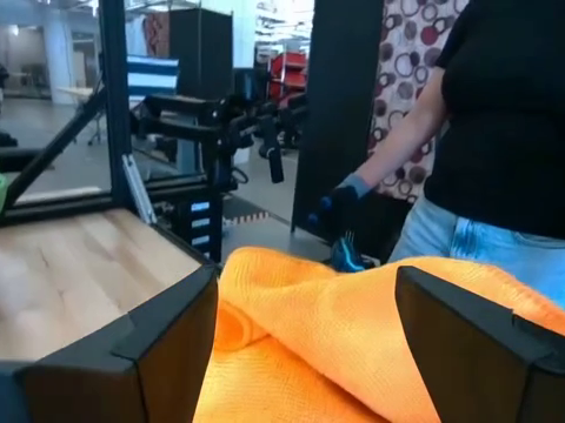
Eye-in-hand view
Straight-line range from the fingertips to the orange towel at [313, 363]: 3.6 inches.
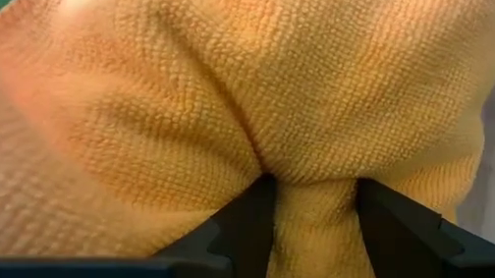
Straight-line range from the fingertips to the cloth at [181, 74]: 2.3 inches.
